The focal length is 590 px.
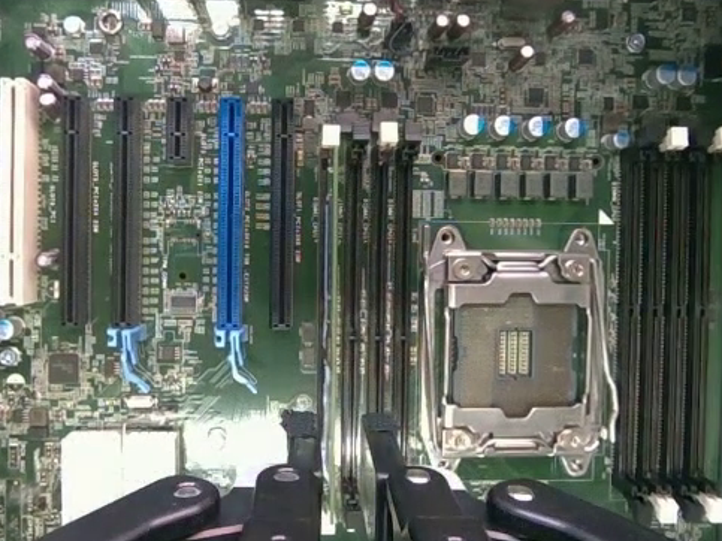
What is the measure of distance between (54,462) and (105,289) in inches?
2.90

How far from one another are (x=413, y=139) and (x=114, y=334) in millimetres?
135

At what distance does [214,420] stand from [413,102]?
15.3cm

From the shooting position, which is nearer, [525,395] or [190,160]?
[190,160]

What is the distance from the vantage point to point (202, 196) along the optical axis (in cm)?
23.3

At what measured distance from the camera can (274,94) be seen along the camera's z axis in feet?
0.77

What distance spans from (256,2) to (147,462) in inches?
7.44

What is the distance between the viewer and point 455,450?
24.5cm

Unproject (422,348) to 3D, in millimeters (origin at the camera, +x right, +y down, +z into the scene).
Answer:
(25, 32, 244)

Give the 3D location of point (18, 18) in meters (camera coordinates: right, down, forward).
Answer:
(-0.137, -0.101, 0.220)

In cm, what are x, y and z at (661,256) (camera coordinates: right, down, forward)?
(12.5, -0.6, 25.4)

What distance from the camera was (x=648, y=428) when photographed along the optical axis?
0.839ft

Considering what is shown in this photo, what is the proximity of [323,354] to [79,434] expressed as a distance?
10.2 centimetres

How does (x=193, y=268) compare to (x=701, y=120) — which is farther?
(x=701, y=120)

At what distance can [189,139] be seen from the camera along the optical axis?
8.83 inches

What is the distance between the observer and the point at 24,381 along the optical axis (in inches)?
8.99

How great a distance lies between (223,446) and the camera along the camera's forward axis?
239 mm

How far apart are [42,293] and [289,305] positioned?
0.10 m

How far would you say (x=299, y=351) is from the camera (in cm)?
24.1

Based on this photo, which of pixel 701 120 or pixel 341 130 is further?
pixel 701 120

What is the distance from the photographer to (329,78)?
236 millimetres
